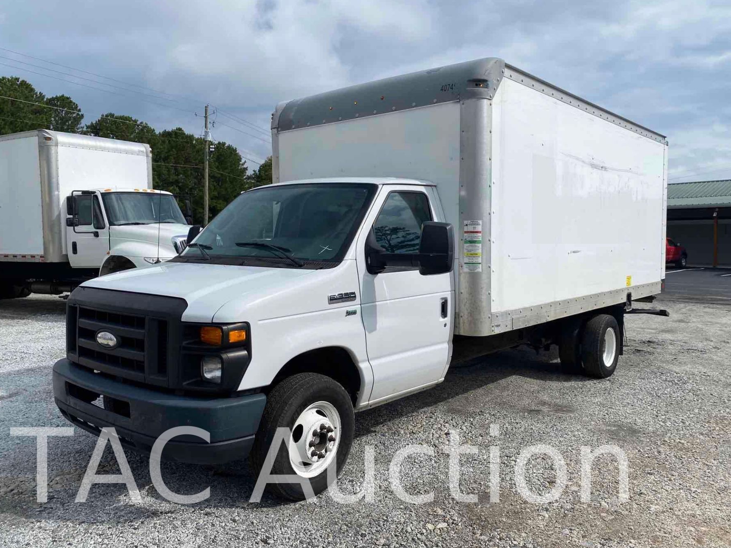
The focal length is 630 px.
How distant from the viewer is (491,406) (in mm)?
6352

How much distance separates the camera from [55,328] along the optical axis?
10.8 meters

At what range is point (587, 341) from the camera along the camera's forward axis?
7.41 meters

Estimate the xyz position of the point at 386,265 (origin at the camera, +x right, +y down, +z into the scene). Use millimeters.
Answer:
(147, -62, 4453)

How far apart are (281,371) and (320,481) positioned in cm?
76

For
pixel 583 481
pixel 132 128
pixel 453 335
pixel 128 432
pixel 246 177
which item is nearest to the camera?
pixel 128 432

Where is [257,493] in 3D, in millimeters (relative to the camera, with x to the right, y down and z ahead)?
(-701, 1425, 4067)

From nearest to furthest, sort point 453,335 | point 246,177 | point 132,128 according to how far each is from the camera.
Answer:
1. point 453,335
2. point 132,128
3. point 246,177

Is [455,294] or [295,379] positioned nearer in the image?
[295,379]

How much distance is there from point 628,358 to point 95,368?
7.42 meters

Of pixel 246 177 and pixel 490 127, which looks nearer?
pixel 490 127

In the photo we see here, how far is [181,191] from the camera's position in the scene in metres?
52.0

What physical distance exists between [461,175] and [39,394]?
4.90 metres

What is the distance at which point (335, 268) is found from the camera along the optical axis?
4.26 m

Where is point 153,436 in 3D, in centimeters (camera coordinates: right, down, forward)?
(-121, 93, 359)

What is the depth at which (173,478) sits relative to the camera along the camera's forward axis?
449 centimetres

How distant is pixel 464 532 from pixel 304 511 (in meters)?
1.00

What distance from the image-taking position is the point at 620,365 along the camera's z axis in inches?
335

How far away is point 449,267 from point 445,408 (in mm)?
2268

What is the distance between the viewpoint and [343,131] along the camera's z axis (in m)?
6.07

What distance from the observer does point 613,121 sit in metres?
7.51

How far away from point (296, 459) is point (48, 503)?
1.66 metres
